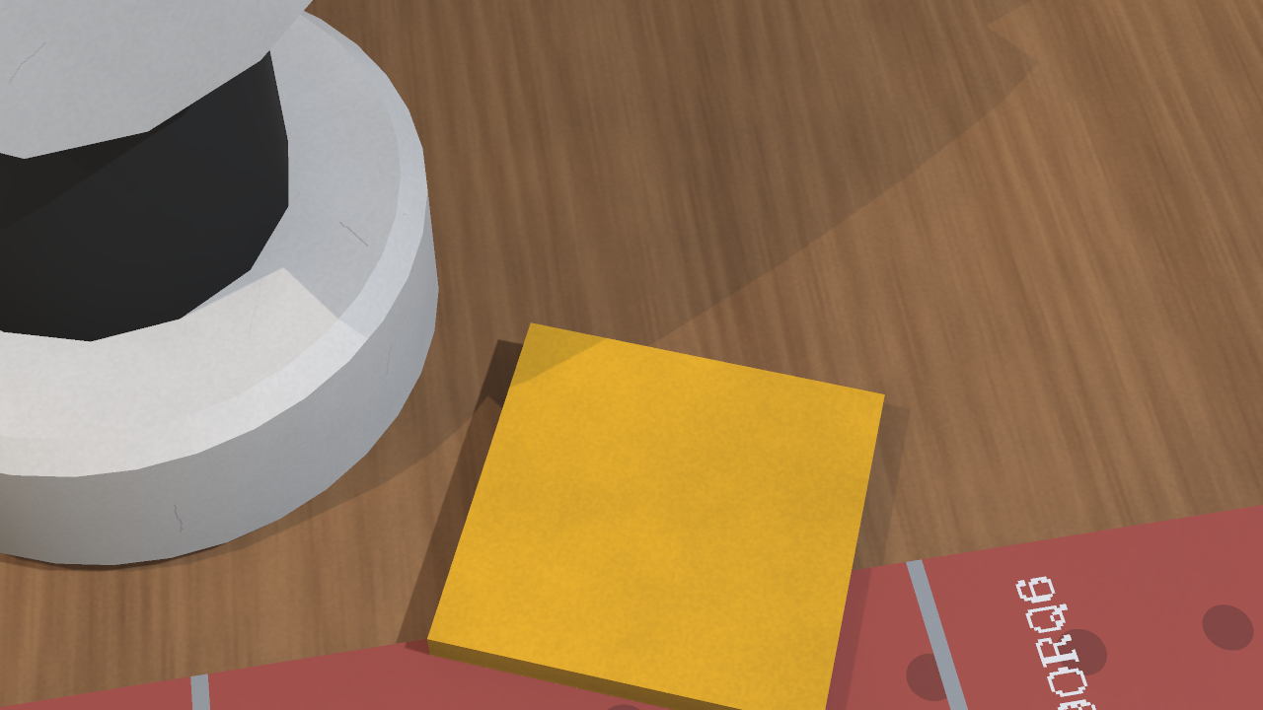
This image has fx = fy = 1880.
[request] Work out how far the spot at (342, 87) is from the camera's viewpoint.
a. 59.9 cm
b. 31.2 cm
c. 220.7 cm
d. 115.0 cm
[reply] b. 31.2 cm
[request] How far off is the spot at (1231, 291) from whoever took this picture?
a. 18.0 cm
b. 62.6 cm
c. 116.9 cm
d. 33.5 cm
[reply] d. 33.5 cm
[request] Taking depth into account, what's the distance between the tile at (662, 528) and the spot at (926, 100)?
a. 11.2 cm
b. 5.4 cm
c. 23.1 cm
[reply] a. 11.2 cm
[request] How far is the spot at (121, 380) from me, looking through this camera?
a. 51.0 cm
b. 27.8 cm
[reply] b. 27.8 cm
[request] depth from camera for the spot at (926, 100)
a. 16.9 cm
b. 76.7 cm
c. 36.0 cm
[reply] c. 36.0 cm
[request] For this image, determine the depth of the tile at (662, 528).
a. 29.6 cm
b. 73.0 cm
c. 46.5 cm
[reply] a. 29.6 cm
[request] If you stretched a string from the spot at (603, 619) straight to the spot at (342, 87), how long would it be?
a. 9.9 cm
b. 6.9 cm
[reply] a. 9.9 cm
[request] Please report the distance between the lens and the spot at (603, 619).
a. 28.7 cm
b. 17.4 cm
[reply] a. 28.7 cm
